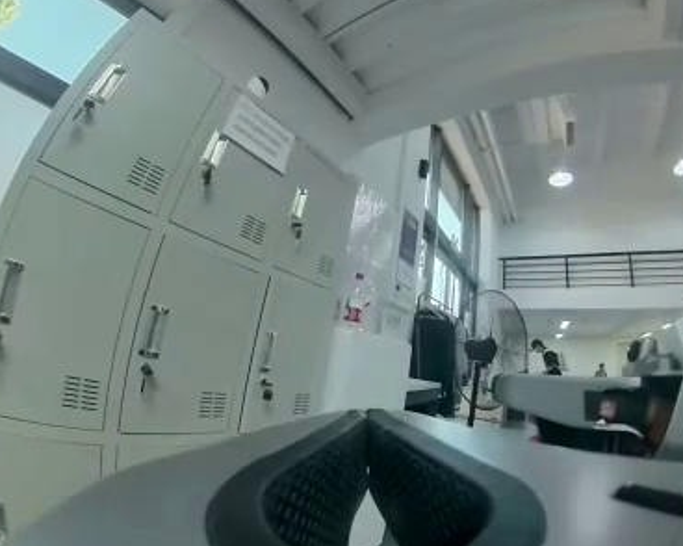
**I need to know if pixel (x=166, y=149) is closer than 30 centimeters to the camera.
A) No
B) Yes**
A

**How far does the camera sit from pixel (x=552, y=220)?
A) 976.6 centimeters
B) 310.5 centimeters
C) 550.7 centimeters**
C

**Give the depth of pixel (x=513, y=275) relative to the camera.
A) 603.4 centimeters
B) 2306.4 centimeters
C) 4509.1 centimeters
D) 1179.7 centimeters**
A

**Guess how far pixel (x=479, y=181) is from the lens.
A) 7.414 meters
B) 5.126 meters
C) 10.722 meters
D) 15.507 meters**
B

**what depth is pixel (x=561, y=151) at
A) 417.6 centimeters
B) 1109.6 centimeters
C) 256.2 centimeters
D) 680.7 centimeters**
A

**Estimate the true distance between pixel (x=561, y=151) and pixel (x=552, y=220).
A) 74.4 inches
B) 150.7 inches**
A

